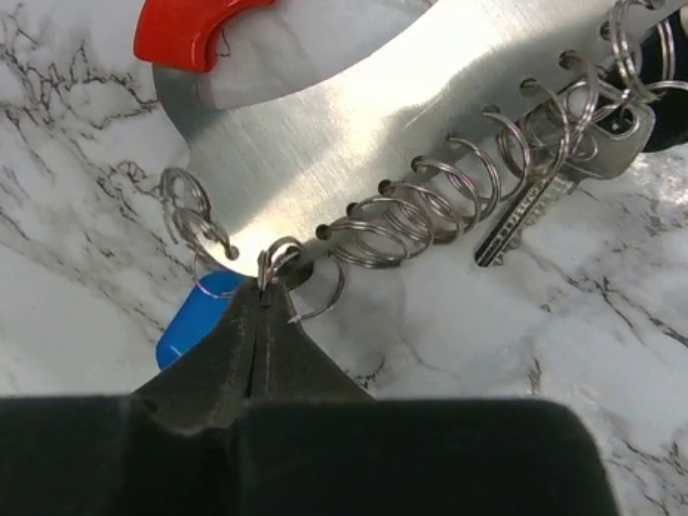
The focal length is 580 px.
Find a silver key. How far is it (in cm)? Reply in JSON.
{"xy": [614, 156], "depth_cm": 13.3}
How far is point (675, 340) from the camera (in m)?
0.143
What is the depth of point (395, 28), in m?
0.146
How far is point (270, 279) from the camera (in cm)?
16.4
